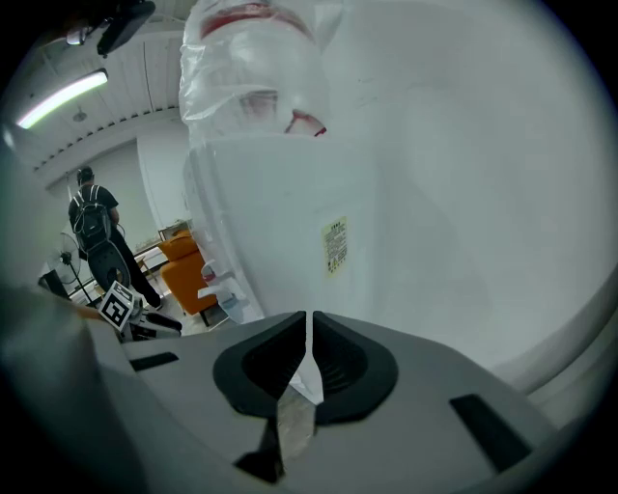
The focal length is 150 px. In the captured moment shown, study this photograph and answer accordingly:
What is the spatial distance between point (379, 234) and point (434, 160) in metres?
0.18

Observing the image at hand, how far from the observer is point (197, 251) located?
76.5cm

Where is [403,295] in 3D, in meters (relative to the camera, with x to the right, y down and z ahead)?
(0.234, 0.128, 0.322)

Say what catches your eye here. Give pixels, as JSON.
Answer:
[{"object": "tall white water dispenser", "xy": [289, 223]}]

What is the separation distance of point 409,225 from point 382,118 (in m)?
0.22

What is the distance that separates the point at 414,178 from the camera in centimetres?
22.4

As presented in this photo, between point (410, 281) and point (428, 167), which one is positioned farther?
point (410, 281)

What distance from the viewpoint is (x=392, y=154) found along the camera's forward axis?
0.23 m

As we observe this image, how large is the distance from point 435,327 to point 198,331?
53.86 inches

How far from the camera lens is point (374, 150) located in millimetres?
253

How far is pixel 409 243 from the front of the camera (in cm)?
27.7

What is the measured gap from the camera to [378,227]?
307 millimetres

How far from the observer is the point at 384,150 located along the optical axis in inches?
9.39

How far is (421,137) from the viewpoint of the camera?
7.17 inches

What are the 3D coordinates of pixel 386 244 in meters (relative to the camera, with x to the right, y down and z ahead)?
(0.176, -0.002, 0.313)

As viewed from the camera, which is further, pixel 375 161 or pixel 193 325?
pixel 193 325

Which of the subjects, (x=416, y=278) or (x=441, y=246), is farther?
(x=416, y=278)

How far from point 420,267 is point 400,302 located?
11.7 cm
